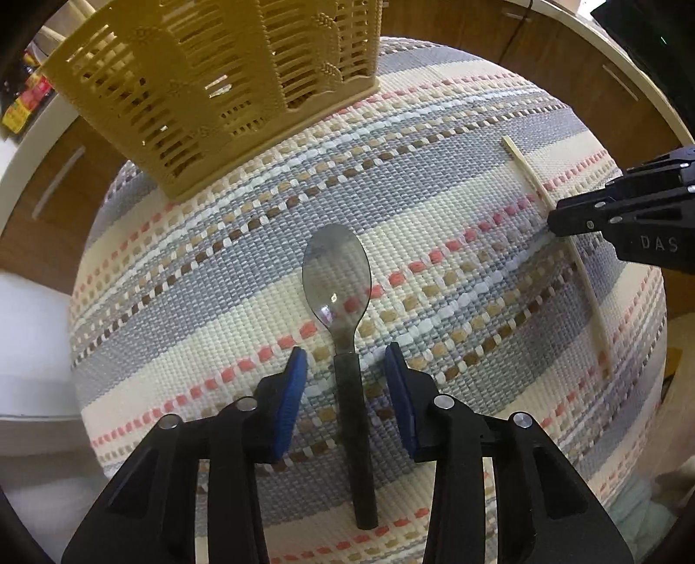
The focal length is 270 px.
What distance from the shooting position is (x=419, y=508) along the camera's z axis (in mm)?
106

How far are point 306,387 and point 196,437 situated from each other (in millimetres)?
69

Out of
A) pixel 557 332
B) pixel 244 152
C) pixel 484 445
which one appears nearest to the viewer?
pixel 484 445

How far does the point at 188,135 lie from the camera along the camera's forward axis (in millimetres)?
113

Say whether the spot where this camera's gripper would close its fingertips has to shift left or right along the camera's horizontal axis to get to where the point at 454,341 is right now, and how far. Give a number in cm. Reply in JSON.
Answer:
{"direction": "right", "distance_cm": 5.5}

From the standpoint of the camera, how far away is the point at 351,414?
0.385 ft

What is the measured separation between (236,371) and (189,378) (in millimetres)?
33

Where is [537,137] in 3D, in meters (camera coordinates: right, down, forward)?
(0.162, -0.128, 0.158)

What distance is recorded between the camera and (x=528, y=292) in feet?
0.428

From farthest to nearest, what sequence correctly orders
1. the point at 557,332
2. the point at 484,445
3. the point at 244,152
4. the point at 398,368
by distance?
the point at 244,152, the point at 557,332, the point at 398,368, the point at 484,445

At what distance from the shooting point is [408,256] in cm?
13.8

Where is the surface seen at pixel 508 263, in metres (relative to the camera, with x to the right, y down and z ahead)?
(0.094, -0.014, 0.135)

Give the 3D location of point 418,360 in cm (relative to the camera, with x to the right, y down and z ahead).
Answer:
(3.5, 3.6, 12.6)

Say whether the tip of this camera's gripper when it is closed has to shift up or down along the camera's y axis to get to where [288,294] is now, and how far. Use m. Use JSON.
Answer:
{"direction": "up", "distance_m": 0.031}

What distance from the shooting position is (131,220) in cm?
15.3

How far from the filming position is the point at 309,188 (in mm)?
149

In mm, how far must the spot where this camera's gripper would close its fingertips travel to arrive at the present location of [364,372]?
12

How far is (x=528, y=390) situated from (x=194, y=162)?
0.242m

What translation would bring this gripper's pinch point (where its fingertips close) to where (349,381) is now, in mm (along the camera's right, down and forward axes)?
(1, 10, -10)

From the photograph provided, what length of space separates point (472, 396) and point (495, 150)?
16.6 cm

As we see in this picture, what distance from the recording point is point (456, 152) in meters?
0.153

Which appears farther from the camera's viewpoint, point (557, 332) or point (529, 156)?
point (529, 156)

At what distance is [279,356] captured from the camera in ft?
0.423

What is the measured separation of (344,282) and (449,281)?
56mm

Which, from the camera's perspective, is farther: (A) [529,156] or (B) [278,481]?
(A) [529,156]

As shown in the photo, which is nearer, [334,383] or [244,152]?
[334,383]

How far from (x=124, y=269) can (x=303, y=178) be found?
0.146 metres
